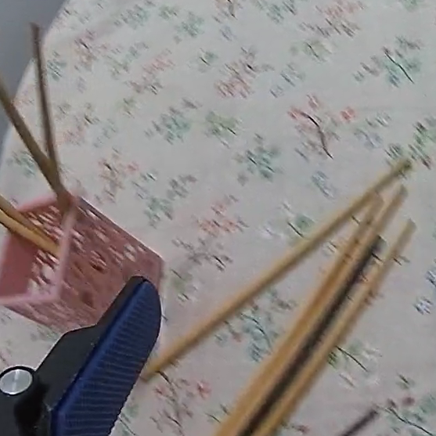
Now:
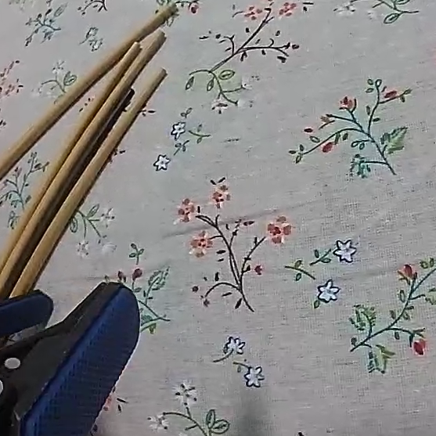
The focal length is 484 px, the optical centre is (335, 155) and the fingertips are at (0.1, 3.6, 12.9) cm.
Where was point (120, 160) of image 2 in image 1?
[379, 303]
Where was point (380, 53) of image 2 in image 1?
out of view
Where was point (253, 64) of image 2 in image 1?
out of view
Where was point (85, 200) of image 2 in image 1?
[344, 338]
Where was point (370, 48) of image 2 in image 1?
out of view
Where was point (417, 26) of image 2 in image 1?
out of view
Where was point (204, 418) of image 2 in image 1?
out of view
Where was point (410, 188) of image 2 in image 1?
out of view
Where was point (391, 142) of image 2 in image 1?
out of view
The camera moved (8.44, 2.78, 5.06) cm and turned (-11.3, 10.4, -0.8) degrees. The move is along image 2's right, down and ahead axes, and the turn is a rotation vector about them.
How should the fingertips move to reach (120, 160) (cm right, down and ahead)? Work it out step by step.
Match in image 1: (379, 303)
Lens distortion: too large to triangulate
Depth by eye ≈ 23.0 cm
Right of the camera ≈ -11.0 cm
Down from the camera ≈ 0.2 cm
From the fingertips = (right, down, depth) - fingertips = (-11.0, 0.2, 23.0) - (0.1, 3.6, 12.9) = (-11.1, -3.4, 10.1) cm
Between the fingers? no
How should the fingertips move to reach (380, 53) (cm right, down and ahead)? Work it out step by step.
Match in image 1: out of view, so can't triangulate
Depth by eye ≈ 22.2 cm
Right of the camera = (x - centre x) × depth / focal length = (380 - 335) × 22.2 / 484 = 2.1 cm
Down from the camera = (y - centre y) × depth / focal length = (53 - 155) × 22.2 / 484 = -4.7 cm
From the fingertips = (right, down, depth) - fingertips = (2.1, -4.7, 22.2) - (0.1, 3.6, 12.9) = (2.0, -8.3, 9.3) cm
Between the fingers? no
